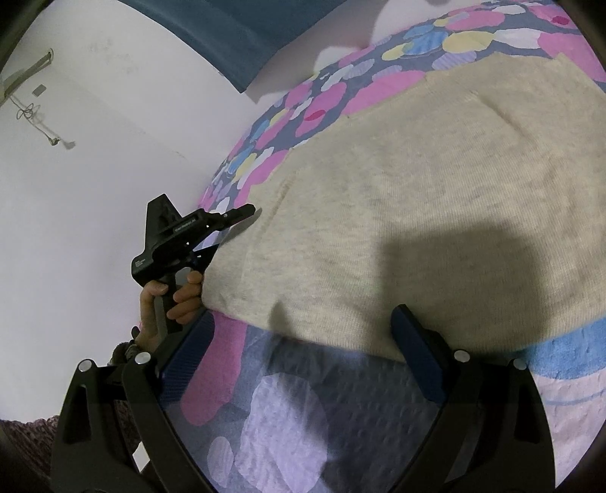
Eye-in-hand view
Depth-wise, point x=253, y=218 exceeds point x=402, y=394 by 0.218 metres.
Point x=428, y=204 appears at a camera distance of 0.129 metres.
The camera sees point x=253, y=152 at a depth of 0.601 metres.
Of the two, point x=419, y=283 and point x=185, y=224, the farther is point x=185, y=224.
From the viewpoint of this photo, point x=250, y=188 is 0.389 metres away.
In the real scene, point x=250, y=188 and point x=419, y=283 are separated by 0.340 metres, point to point.
